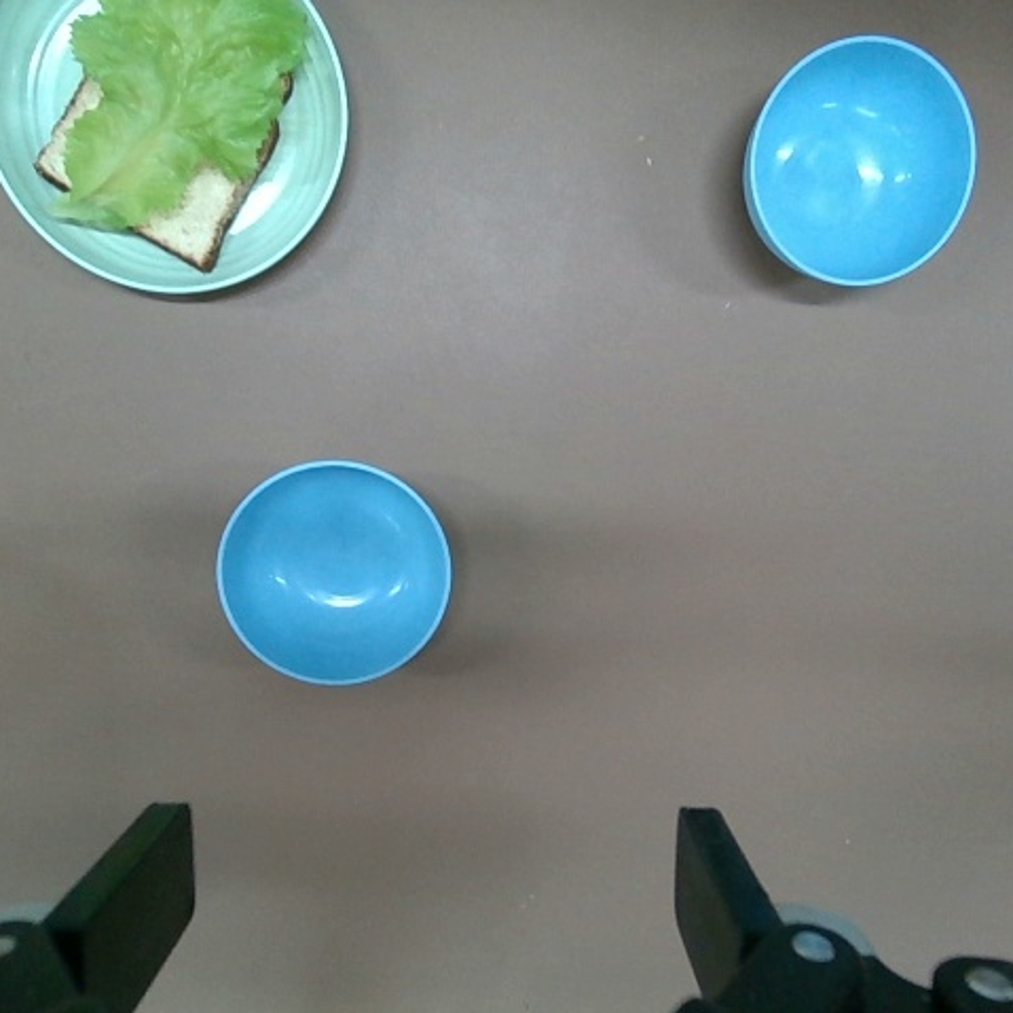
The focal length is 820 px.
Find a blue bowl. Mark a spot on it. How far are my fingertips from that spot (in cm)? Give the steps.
Where the fingertips would meet: pixel (439, 824), depth ≈ 16.4 cm
Blue bowl: pixel (861, 146), depth ≈ 50.3 cm
Forward = object depth - fingertip depth = 50.3 - 16.4 = 33.9 cm
Right of the fingertips ≈ 24.0 cm
Down from the fingertips ≈ -29.0 cm
Distance = sqrt(forward^2 + right^2 + down^2) = sqrt(33.9^2 + 24.0^2 + (-29.0)^2) = 50.7 cm
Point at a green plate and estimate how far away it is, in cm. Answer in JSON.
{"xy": [26, 72], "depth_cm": 45.2}
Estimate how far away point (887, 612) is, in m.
0.571
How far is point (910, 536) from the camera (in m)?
0.562
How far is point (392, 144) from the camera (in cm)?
48.9
